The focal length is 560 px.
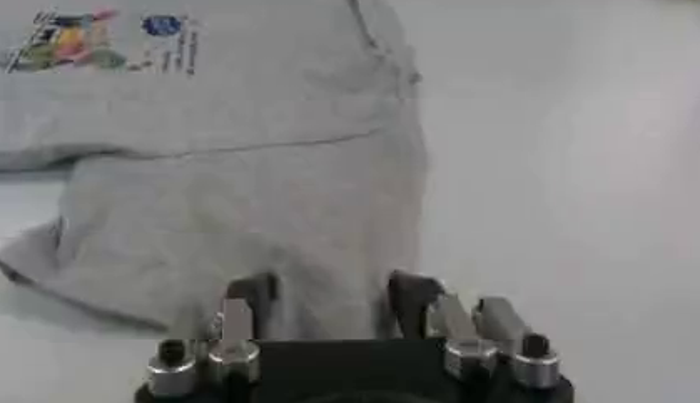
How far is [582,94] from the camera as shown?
41.3 centimetres

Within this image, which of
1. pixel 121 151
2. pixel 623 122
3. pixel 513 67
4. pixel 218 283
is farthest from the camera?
pixel 513 67

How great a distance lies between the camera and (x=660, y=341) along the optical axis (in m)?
0.23

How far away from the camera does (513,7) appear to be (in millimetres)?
579

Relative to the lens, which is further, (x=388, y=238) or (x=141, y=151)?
(x=141, y=151)

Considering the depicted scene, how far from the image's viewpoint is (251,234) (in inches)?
10.01

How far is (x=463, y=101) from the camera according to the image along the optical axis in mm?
390

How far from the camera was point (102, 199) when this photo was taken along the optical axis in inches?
10.49

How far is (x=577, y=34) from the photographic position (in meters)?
0.52

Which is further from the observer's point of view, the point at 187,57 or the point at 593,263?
the point at 187,57

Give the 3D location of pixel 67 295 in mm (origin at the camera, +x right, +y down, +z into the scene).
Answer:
(-112, 37, 215)

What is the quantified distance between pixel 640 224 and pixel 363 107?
0.17 meters

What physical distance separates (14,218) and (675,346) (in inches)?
11.52

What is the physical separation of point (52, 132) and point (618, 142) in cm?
34.8

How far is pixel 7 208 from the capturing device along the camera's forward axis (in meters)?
0.26

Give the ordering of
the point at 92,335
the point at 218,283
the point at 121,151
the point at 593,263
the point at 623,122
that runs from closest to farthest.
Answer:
the point at 92,335, the point at 218,283, the point at 593,263, the point at 121,151, the point at 623,122

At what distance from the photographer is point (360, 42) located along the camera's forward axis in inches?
18.28

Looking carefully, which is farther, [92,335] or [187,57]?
[187,57]

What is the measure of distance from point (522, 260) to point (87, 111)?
0.882 ft

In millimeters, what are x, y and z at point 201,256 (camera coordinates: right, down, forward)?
(-65, 24, 241)

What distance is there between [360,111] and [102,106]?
165 mm

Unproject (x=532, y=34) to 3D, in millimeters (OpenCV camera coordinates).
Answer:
(168, -155, 514)

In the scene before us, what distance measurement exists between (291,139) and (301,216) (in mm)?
73
